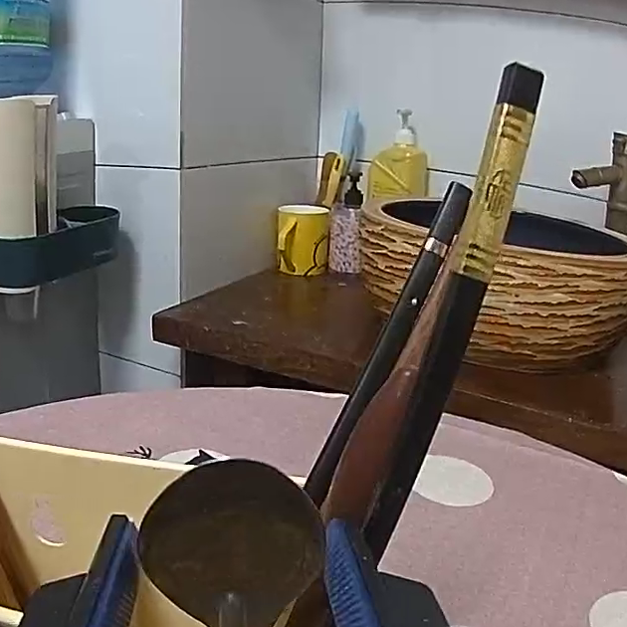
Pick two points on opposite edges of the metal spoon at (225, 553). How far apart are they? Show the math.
True size ≈ 3.6 cm
Edge pixels: (176, 603), (294, 485)
Apparent size = sqrt((294 - 176)^2 + (603 - 485)^2) = 167 px
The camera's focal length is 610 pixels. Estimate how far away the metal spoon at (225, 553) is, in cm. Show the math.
Depth = focal length * true size / apparent size = 610 * 3.6 / 167 = 13.1 cm
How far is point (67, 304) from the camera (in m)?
0.870
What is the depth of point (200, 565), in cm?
12.1
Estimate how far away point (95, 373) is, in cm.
97.3
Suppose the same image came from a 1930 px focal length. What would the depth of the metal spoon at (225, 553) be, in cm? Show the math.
Depth = focal length * true size / apparent size = 1930 * 3.6 / 167 = 41.6 cm
